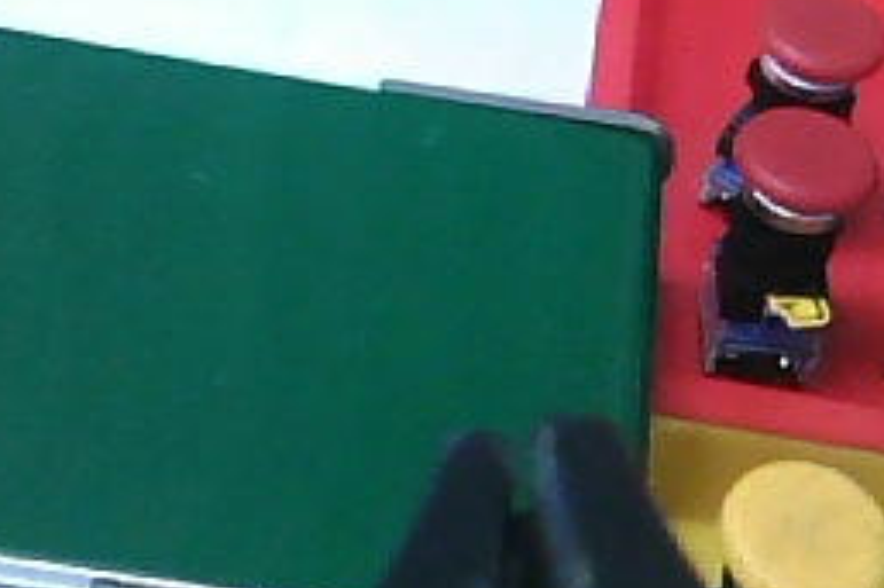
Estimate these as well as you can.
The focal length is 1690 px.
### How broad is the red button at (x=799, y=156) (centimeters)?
3.7 cm.

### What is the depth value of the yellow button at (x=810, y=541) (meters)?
0.359 m.

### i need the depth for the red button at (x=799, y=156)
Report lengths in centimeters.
44.1 cm.

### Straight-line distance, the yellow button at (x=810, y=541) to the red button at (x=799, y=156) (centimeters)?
11.4 cm.

